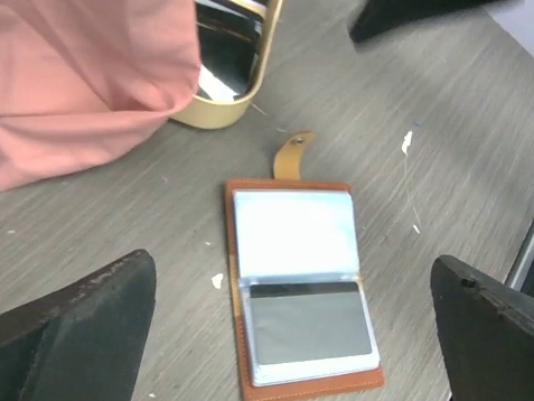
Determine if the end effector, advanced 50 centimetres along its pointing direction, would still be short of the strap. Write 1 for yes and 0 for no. 0
